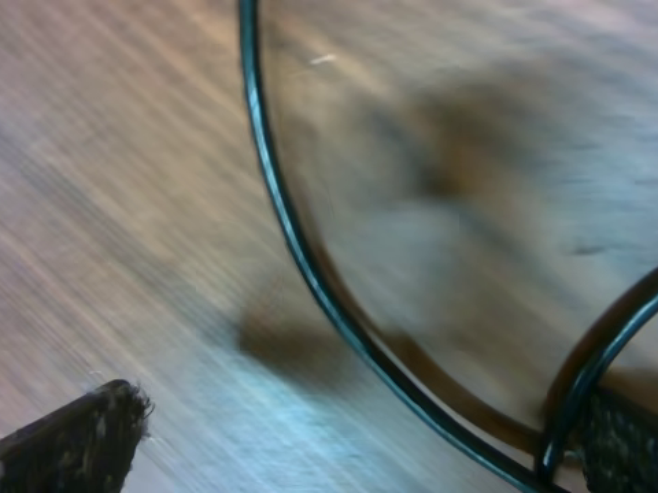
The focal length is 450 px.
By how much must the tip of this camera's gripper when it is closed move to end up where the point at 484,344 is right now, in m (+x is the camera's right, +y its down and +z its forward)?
(0.028, -0.011, 0.007)

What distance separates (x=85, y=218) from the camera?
0.136 metres

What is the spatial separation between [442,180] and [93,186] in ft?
0.325

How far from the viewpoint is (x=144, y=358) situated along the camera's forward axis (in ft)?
0.442

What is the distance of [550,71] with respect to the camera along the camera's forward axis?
0.296 feet

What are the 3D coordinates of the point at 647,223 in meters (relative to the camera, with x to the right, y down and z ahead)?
(0.067, -0.005, 0.087)

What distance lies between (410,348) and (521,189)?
46mm

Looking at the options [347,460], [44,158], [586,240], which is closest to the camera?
[586,240]

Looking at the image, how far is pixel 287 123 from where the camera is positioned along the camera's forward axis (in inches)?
4.39

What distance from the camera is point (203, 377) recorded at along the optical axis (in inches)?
5.07

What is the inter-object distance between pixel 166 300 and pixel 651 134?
4.97 inches

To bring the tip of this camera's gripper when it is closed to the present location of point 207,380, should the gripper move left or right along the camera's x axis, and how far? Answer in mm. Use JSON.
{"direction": "left", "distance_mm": 42}

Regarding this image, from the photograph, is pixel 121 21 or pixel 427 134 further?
pixel 121 21

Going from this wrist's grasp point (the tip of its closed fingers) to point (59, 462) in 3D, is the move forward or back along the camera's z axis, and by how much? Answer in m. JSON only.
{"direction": "back", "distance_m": 0.021}

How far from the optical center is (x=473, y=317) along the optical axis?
0.101 metres

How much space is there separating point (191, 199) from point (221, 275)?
0.022 m

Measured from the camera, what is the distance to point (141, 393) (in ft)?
0.449

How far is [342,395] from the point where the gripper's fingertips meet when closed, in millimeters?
21

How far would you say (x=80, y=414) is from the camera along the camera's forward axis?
0.262ft

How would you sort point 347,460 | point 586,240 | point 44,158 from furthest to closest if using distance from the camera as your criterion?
point 44,158 > point 347,460 > point 586,240

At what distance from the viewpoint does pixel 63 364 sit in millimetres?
146

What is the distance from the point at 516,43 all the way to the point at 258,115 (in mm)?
61

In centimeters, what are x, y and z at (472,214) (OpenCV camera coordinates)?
(3.3, -0.7, 9.9)

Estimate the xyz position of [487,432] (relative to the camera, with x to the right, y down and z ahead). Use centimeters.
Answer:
(3.8, 4.5, 10.3)

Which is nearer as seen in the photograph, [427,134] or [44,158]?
[427,134]

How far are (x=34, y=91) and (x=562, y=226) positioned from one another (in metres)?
0.149
